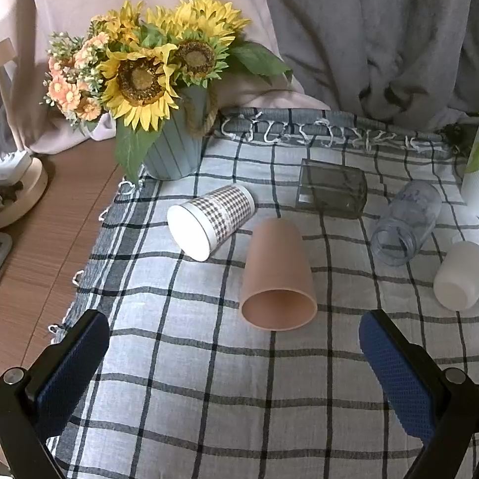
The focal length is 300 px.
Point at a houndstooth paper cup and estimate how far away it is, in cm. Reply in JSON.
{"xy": [211, 219], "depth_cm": 33.4}
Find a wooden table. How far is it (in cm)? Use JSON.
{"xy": [40, 261], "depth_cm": 37.8}
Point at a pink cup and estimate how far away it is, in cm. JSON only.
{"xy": [277, 276], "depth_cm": 26.5}
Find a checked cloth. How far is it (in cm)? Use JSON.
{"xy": [218, 409], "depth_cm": 24.9}
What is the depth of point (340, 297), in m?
0.322
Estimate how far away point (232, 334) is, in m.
0.302
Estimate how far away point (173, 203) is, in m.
0.435
